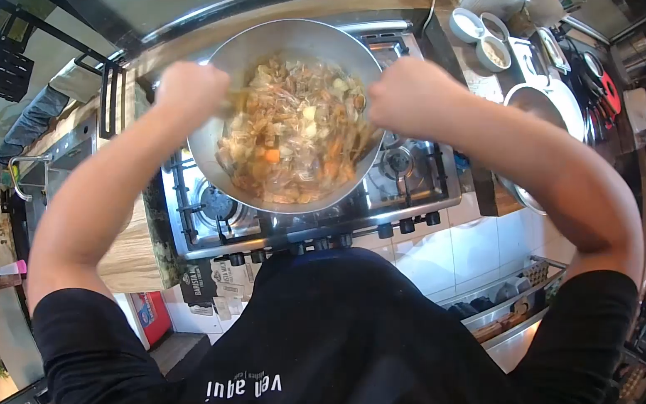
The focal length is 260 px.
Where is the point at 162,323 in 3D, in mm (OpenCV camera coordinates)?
(-1056, 822, 1323)

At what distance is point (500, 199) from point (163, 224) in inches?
36.30

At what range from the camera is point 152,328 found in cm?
120.6

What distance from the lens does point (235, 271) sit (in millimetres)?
1439

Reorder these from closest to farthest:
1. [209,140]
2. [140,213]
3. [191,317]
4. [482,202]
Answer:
[209,140]
[140,213]
[482,202]
[191,317]

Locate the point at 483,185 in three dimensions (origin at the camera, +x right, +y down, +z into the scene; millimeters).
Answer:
(431, -44, 589)

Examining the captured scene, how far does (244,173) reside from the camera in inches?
19.73

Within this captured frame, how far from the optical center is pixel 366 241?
1432 mm

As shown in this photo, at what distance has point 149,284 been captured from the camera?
21.65 inches

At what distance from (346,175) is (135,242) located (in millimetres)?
576

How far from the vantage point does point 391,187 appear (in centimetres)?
63.2

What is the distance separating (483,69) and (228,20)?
72.3 cm

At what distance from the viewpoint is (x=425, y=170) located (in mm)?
633

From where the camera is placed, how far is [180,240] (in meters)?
0.612

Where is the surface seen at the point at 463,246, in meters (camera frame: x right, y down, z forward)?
(0.897, 0.280, 1.431)

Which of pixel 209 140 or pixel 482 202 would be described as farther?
pixel 482 202

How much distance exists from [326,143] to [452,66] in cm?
45.9

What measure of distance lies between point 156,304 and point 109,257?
1.055 metres

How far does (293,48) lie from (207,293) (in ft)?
4.855

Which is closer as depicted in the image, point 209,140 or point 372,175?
point 209,140

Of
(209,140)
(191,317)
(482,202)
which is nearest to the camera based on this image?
(209,140)

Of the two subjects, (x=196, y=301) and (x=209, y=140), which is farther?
(x=196, y=301)

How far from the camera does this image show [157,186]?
611 millimetres
